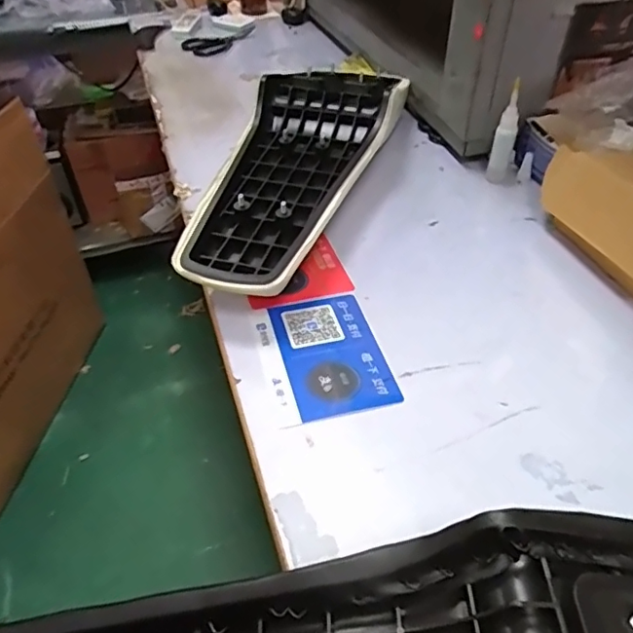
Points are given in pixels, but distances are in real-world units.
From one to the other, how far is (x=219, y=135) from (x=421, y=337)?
58.5cm

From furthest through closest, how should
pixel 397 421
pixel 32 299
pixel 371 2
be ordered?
pixel 32 299 → pixel 371 2 → pixel 397 421

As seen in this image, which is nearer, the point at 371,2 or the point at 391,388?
the point at 391,388

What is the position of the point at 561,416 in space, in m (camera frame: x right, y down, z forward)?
(0.221, 0.090, 0.499)

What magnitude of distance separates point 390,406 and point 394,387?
2.5 centimetres

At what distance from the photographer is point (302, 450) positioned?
470mm

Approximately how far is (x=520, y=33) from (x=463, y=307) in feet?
1.295

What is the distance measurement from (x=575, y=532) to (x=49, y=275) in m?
1.448

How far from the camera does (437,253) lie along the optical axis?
2.262ft

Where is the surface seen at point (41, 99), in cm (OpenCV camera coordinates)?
(-93.4, -73.6, 187.5)

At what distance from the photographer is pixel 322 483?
0.447 metres

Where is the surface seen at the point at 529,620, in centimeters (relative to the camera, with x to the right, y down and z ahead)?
(11.1, 15.8, 28.7)

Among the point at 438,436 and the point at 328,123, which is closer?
the point at 438,436

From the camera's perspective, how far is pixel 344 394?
0.519 metres

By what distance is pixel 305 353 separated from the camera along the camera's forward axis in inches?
22.04

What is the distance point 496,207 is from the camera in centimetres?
77.1

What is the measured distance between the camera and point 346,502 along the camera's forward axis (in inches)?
17.13

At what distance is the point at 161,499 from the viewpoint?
132.7 centimetres

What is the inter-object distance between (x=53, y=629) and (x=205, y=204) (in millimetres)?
436

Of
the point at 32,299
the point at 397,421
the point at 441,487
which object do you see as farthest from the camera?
the point at 32,299

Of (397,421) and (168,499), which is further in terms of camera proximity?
(168,499)

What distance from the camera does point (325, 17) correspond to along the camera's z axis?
130.0cm

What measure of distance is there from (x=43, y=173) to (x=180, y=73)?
1.500ft
